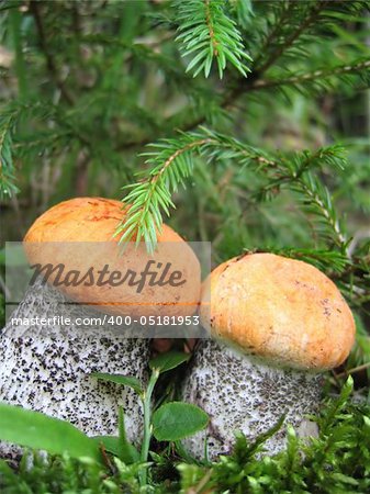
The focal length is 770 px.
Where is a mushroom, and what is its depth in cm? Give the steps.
Pixel: (264, 348)
Edge pixels: (215, 458), (299, 262)
Apparent size = sqrt((299 - 215)**2 + (458 - 262)**2) = 213 px
True size ~ 8.2 cm
Distance = focal length * true size / apparent size = 770 * 8.2 / 213 = 29.6 cm
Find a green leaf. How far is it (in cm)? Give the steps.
Pixel: (178, 420)
Edge pixels: (153, 426), (206, 415)
Apparent size = sqrt((206 - 153)**2 + (426 - 415)**2) = 54 px
True size ~ 2.0 cm
Distance = focal length * true size / apparent size = 770 * 2.0 / 54 = 28.5 cm
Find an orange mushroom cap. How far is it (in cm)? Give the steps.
Pixel: (88, 255)
Edge pixels: (35, 222), (198, 299)
Apparent size = sqrt((198 - 35)**2 + (299 - 222)**2) = 180 px
True size ~ 6.8 cm
Distance = focal length * true size / apparent size = 770 * 6.8 / 180 = 29.1 cm
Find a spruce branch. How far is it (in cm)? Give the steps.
Pixel: (223, 149)
Edge pixels: (126, 187), (342, 165)
Apparent size = sqrt((342 - 126)**2 + (187 - 165)**2) = 217 px
True size ~ 8.9 cm
Distance = focal length * true size / apparent size = 770 * 8.9 / 217 = 31.6 cm
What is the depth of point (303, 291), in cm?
29.0
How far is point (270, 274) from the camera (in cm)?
29.4
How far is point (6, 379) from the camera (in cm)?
29.8
